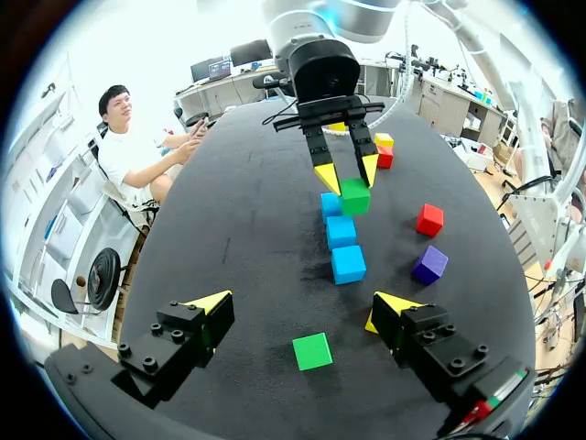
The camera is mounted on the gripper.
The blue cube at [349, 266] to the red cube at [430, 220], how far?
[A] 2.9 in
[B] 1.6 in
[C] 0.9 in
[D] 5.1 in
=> D
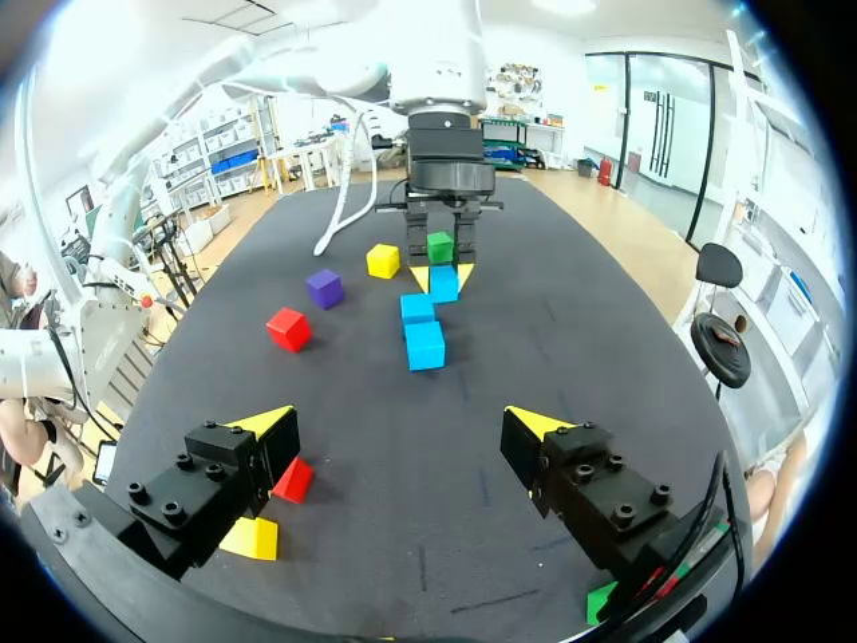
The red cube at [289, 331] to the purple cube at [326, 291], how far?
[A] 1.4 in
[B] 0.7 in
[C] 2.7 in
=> C
